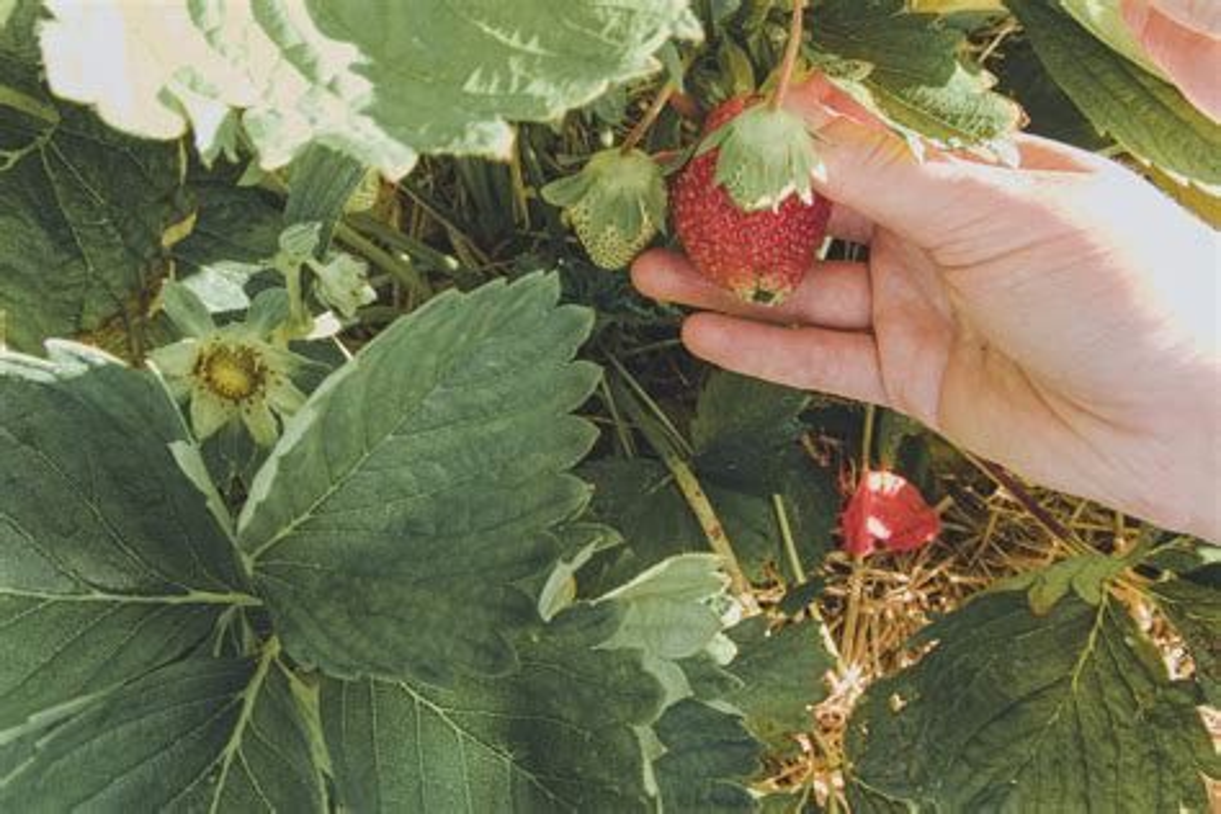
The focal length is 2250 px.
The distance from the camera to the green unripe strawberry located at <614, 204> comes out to 17.4 inches.
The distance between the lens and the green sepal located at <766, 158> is 16.3 inches.
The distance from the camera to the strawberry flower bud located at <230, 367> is 15.9 inches.
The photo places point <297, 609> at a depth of 15.3 inches.
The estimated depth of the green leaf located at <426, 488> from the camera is 15.2 inches.
